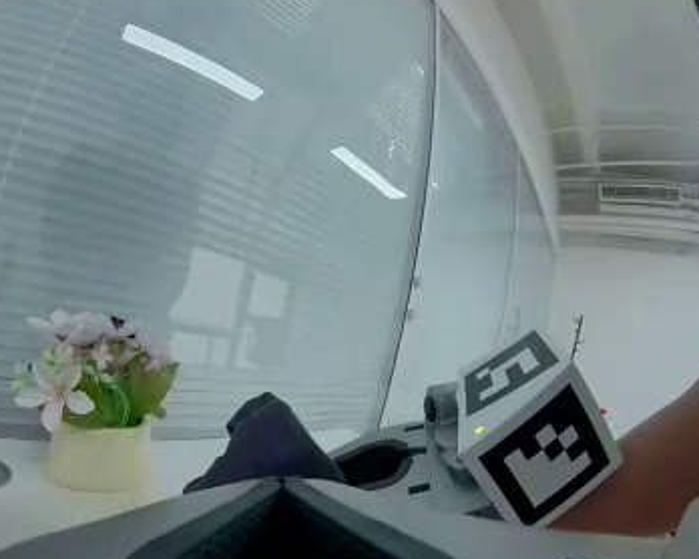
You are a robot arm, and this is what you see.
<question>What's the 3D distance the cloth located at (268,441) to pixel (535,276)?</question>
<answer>264.8 cm</answer>
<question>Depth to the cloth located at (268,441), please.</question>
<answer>15.1 cm</answer>
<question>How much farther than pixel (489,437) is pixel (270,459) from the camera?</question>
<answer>2.9 cm</answer>
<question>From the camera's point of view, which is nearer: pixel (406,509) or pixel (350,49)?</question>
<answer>pixel (406,509)</answer>
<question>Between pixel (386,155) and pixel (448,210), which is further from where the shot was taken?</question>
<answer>pixel (448,210)</answer>
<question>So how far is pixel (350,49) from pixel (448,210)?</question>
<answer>59.2 cm</answer>
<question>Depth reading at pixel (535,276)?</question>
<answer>232.7 cm</answer>
